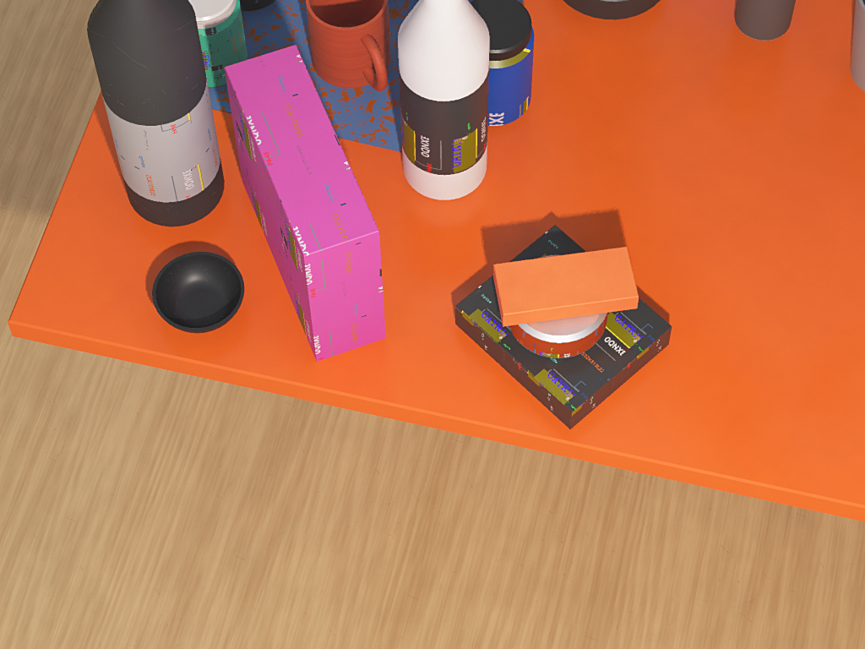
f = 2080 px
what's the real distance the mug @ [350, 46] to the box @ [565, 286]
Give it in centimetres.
roughly 32 cm
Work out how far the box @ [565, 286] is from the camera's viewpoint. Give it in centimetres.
Close to 171 cm.
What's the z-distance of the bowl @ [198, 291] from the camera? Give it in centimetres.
181 cm from the camera.
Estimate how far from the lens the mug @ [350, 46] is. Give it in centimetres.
Its depth is about 187 cm.
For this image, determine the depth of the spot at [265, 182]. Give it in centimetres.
Its depth is about 171 cm.
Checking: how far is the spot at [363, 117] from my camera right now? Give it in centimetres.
Somewhere near 191 cm.
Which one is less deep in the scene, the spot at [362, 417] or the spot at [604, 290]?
Going with the spot at [604, 290].
